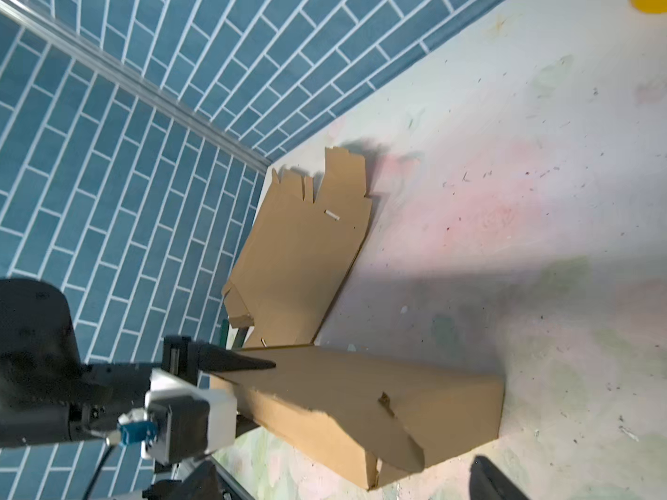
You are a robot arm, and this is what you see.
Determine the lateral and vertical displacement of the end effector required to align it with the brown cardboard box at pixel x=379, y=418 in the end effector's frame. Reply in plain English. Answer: In the end effector's frame, pointing the fingers straight at the brown cardboard box at pixel x=379, y=418 calls for a shift of 2.4 centimetres to the right and 4.8 centimetres down.
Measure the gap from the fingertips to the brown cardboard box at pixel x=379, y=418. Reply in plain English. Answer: Measured from the fingertips, the brown cardboard box at pixel x=379, y=418 is 8.4 centimetres away.
